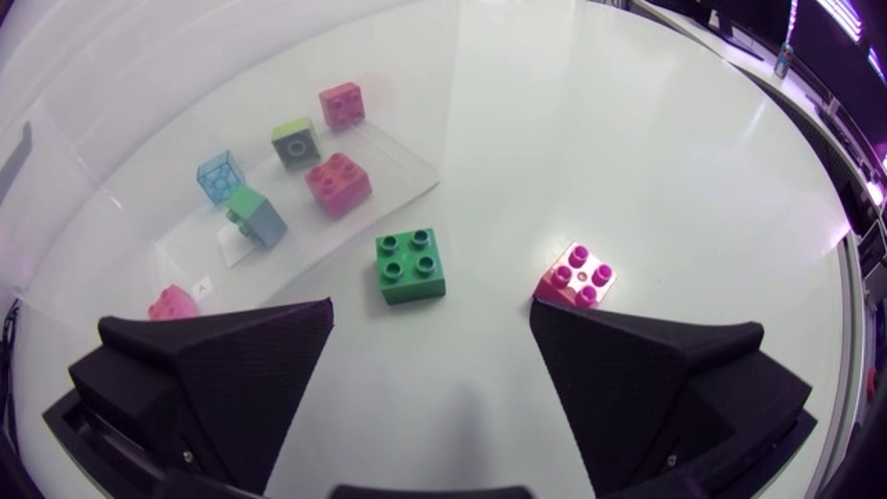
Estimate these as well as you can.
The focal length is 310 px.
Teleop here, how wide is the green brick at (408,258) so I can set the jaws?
3.0 cm

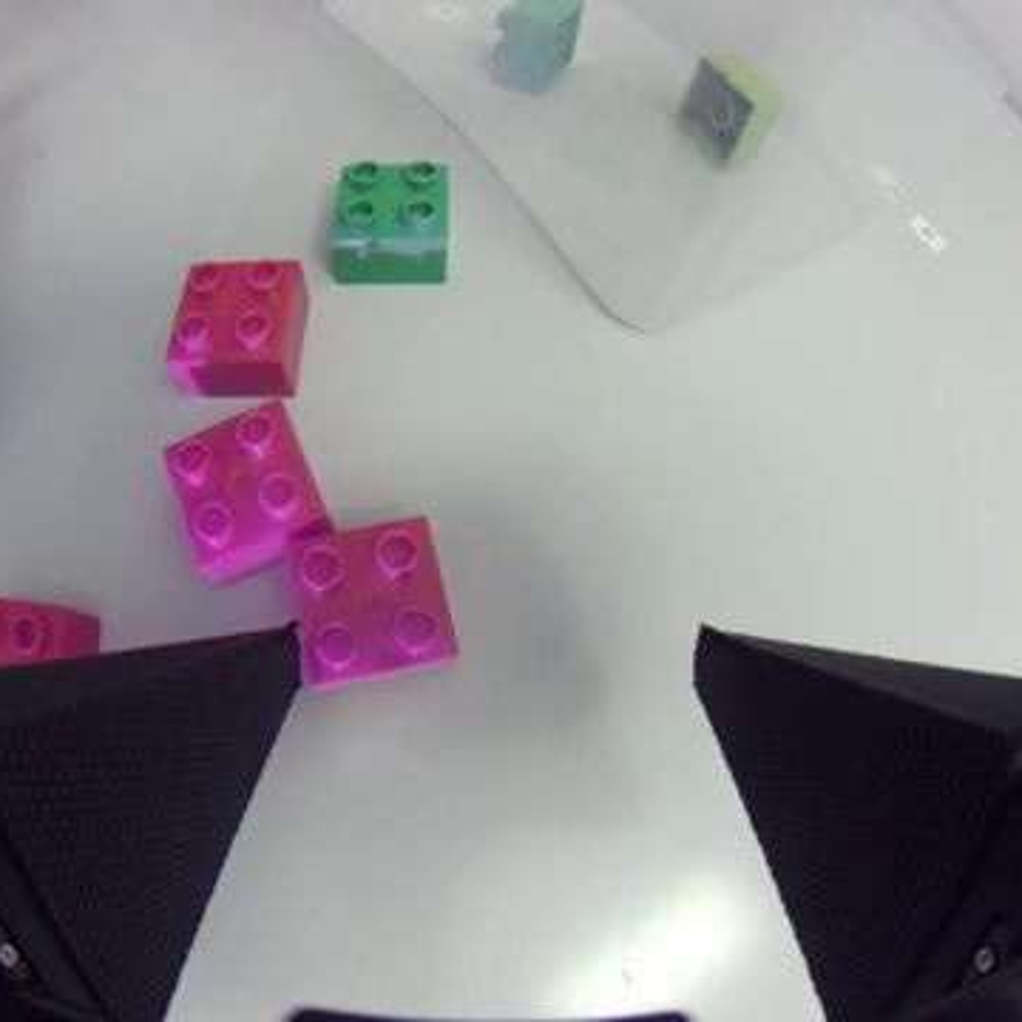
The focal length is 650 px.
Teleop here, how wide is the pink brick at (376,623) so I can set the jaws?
3.1 cm

